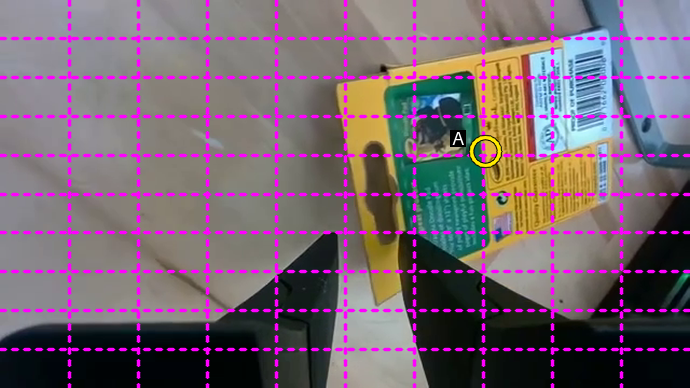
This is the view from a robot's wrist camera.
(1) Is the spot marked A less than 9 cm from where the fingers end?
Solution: Yes
